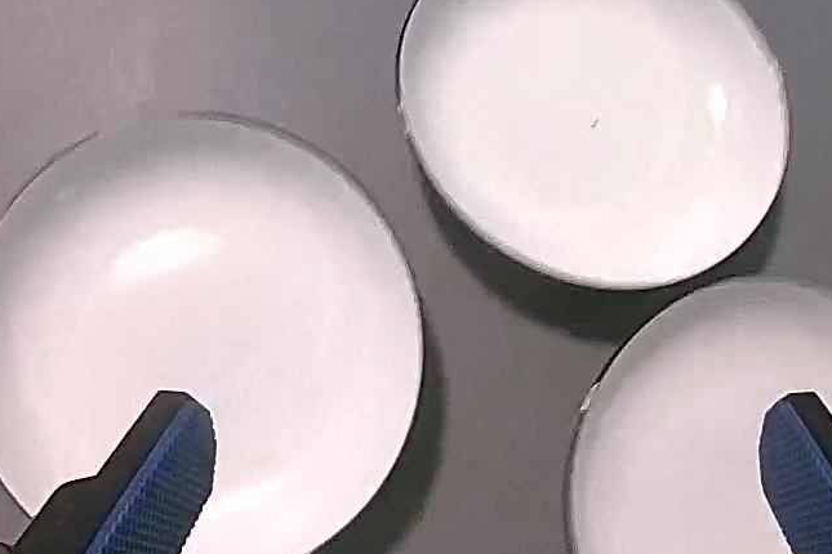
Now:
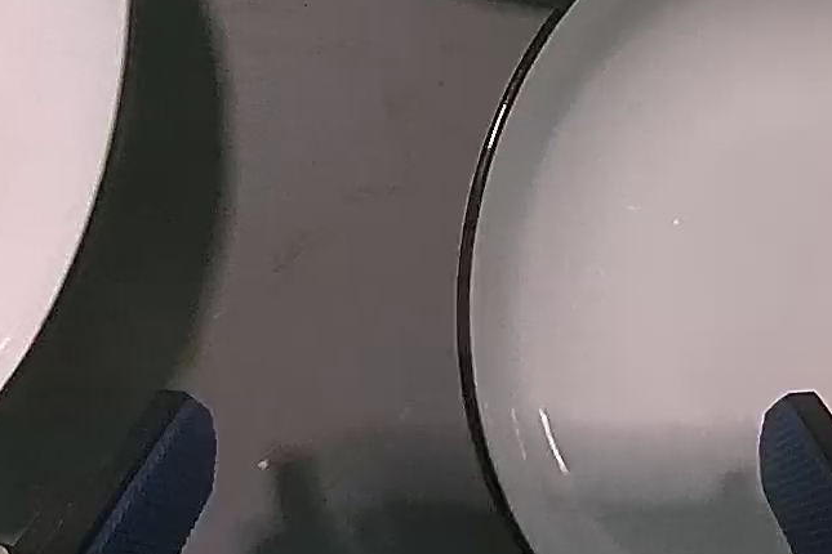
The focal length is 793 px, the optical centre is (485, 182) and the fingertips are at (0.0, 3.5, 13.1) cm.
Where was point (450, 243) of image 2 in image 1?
[558, 462]
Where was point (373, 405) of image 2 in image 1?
[508, 544]
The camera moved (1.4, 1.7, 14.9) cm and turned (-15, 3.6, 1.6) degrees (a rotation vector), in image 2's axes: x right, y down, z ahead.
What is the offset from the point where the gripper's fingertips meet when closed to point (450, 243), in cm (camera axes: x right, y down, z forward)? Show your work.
Match in image 1: (558, 462)
Lens distortion: too large to triangulate
Depth: about 14.0 cm
Right of the camera = (x - centre x) * depth / focal length = (450 - 485) * 14.0 / 793 = -0.6 cm
Down from the camera = (y - centre y) * depth / focal length = (243 - 182) * 14.0 / 793 = 1.1 cm
From the fingertips = (right, down, depth) - fingertips = (-0.6, 1.1, 14.0) - (0.0, 3.5, 13.1) = (-0.6, -2.4, 0.9) cm
Between the fingers? no
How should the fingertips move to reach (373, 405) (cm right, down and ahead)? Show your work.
Match in image 1: (508, 544)
Lens distortion: too large to triangulate
Depth: about 13.4 cm
Right of the camera: about -2.0 cm
Down from the camera: about 3.9 cm
From the fingertips = (right, down, depth) - fingertips = (-2.0, 3.9, 13.4) - (0.0, 3.5, 13.1) = (-2.0, 0.4, 0.3) cm
Between the fingers? yes
